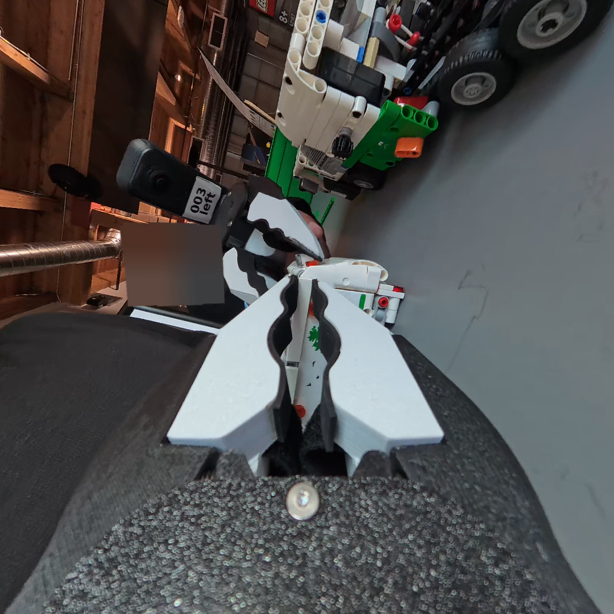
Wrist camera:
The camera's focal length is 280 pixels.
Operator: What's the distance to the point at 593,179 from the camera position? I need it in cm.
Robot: ~8.4 cm
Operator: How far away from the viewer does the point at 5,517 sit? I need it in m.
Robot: ~0.160 m
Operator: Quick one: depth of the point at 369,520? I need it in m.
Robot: ~0.047 m
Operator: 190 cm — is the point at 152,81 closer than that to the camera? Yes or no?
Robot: no
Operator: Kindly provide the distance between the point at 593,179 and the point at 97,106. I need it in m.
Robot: ~4.791 m
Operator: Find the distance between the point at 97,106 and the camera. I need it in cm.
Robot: ~334.5 cm
